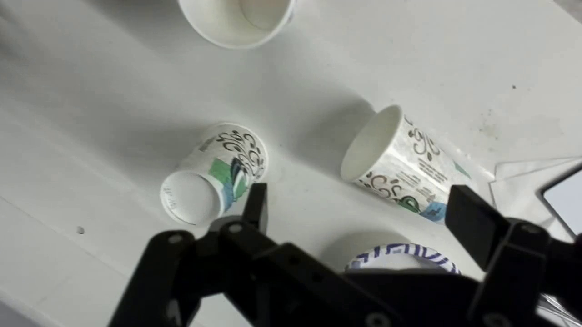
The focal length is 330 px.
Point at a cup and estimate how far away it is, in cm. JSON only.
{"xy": [213, 176], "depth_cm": 29.5}
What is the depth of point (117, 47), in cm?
37.7
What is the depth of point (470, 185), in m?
0.329
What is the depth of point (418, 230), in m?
0.402
